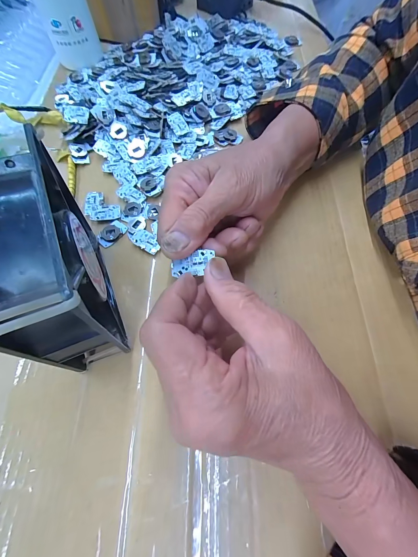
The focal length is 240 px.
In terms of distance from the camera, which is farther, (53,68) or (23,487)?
(53,68)

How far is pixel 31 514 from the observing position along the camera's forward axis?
0.159 metres

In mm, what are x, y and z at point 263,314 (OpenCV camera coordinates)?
(28, 18, 126)

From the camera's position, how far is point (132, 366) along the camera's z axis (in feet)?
0.648

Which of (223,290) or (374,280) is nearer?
(223,290)

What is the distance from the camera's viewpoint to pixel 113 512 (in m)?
0.160

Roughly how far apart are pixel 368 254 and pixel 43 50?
1.743 ft

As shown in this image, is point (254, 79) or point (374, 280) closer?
point (374, 280)

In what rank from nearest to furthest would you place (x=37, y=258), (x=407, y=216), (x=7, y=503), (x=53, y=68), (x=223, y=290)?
(x=37, y=258)
(x=223, y=290)
(x=7, y=503)
(x=407, y=216)
(x=53, y=68)

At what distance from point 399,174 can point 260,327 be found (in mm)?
203

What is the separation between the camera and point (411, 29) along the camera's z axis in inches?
8.19

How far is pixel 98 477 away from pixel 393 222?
0.300m

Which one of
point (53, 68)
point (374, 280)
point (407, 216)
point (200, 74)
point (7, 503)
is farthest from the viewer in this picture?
point (53, 68)

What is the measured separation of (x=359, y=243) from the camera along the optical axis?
0.239m

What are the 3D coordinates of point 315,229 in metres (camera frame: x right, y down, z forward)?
(0.107, -0.050, 0.247)

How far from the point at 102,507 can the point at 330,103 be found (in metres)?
0.358

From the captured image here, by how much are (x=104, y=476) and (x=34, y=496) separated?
0.046 metres

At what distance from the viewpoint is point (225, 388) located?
0.099 metres

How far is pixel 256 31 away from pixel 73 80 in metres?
0.283

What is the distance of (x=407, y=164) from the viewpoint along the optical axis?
0.678 feet

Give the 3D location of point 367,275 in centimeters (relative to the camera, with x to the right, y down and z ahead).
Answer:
(14.8, -0.3, 22.7)

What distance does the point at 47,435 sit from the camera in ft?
0.582

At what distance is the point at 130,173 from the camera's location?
10.35 inches
